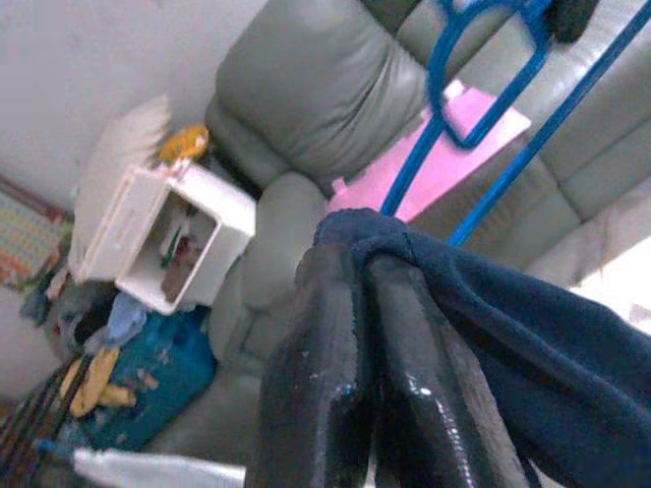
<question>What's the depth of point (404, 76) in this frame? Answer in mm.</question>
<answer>1226 mm</answer>
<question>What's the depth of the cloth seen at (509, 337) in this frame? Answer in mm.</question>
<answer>90 mm</answer>
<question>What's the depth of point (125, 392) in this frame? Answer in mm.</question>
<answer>1131 mm</answer>
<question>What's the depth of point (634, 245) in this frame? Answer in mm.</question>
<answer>907 mm</answer>
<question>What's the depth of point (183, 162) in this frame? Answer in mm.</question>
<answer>1303 mm</answer>
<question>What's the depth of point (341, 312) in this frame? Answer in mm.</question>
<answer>66 mm</answer>
